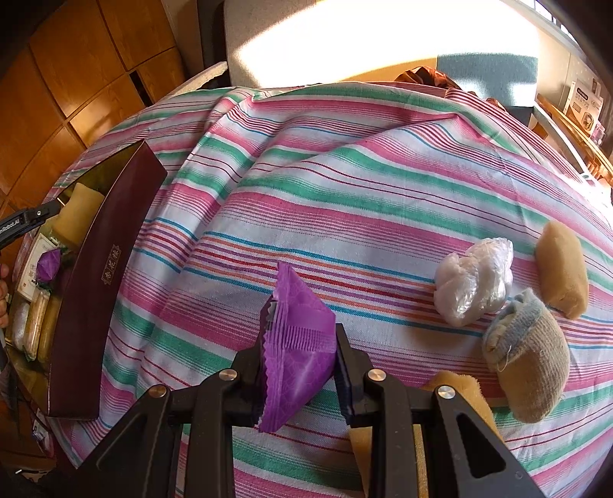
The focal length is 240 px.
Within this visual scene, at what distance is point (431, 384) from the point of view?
0.10 m

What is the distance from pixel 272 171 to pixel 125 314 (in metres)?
0.16

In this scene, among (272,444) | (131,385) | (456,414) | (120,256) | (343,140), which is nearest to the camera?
(456,414)

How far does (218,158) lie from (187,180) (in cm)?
3.7

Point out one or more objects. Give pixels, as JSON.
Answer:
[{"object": "crumpled clear plastic bag", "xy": [474, 279]}, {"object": "rolled sock", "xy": [525, 352]}, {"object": "tan sponge", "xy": [561, 279]}]

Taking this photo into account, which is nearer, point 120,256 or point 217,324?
point 217,324

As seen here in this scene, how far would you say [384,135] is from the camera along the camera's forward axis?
0.18 metres

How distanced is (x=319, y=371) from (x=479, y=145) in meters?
0.30

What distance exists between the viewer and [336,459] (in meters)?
0.09

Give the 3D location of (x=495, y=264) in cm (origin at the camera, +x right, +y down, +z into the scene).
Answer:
(10.9, -0.2, 9.8)

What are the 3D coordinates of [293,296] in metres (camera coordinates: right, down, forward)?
(-0.003, 0.011, 0.086)

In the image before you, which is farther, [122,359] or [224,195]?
[224,195]

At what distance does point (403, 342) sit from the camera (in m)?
0.12

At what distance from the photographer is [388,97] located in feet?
0.65

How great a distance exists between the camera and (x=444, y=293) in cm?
11.0

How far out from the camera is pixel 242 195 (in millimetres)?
172

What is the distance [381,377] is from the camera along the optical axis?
0.253ft

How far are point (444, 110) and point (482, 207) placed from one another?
0.13 metres
